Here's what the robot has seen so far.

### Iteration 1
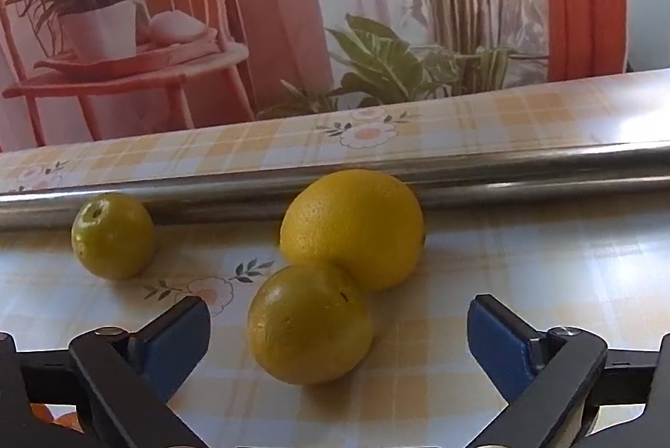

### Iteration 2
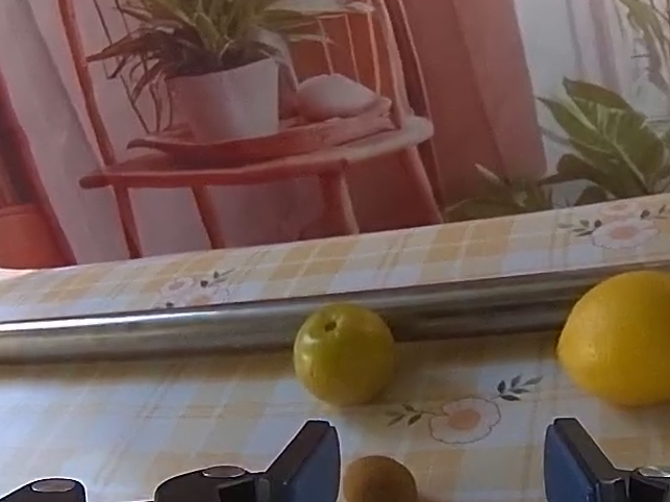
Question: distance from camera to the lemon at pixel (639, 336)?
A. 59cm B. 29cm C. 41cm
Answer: B. 29cm

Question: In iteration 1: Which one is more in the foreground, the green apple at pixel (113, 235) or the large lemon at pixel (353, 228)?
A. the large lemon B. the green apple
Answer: A. the large lemon

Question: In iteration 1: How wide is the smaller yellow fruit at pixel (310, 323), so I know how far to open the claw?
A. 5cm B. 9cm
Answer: A. 5cm

